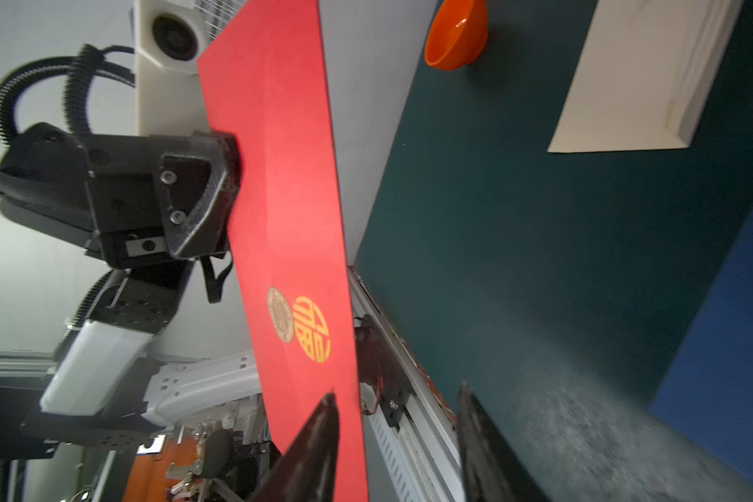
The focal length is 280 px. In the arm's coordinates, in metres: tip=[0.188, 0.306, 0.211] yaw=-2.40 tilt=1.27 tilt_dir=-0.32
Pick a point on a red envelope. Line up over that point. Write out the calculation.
Red envelope: pixel (262, 67)
Going straight down, the gripper lands at: (646, 419)
Error right in the image ≈ 0.016 m (measured in the arm's xy plane; from this camera angle, the point appears left of the landing spot)
Error up in the image ≈ 0.099 m
Image right, in the arm's axes = (cos(yaw), sin(yaw)) = (cos(-2.40), sin(-2.40)) = (-0.737, -0.675)
Image up, in the arm's axes = (-sin(yaw), cos(yaw)) = (0.675, -0.737)
Move = error right × image right + error up × image up = 0.016 × (-0.737, -0.675) + 0.099 × (0.675, -0.737) = (0.055, -0.084) m
Target = tip + move = (0.188, 0.306) + (0.055, -0.084) = (0.243, 0.222) m
Distance to move = √(0.055² + (-0.084)²) = 0.100 m
Lined up before the move (within 0.02 m)? 0.100 ≥ 0.02, so no
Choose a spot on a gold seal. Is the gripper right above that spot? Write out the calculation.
Gold seal: pixel (279, 305)
Going straight down, the gripper lands at: (646, 419)
Error right in the image ≈ -0.047 m
Error up in the image ≈ 0.042 m
Image right, in the arm's axes = (cos(yaw), sin(yaw)) = (cos(-2.40), sin(-2.40)) = (-0.737, -0.675)
Image up, in the arm's axes = (-sin(yaw), cos(yaw)) = (0.675, -0.737)
Move = error right × image right + error up × image up = -0.047 × (-0.737, -0.675) + 0.042 × (0.675, -0.737) = (0.063, 0.001) m
Target = tip + move = (0.188, 0.306) + (0.063, 0.001) = (0.251, 0.307) m
Distance to move = √(0.063² + 0.001²) = 0.063 m
Lined up (within 0.02 m)? 0.063 ≥ 0.02, so no
